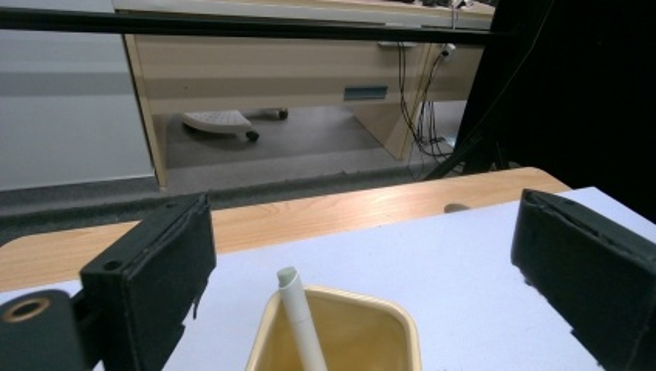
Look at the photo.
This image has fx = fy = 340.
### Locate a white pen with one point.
column 300, row 325

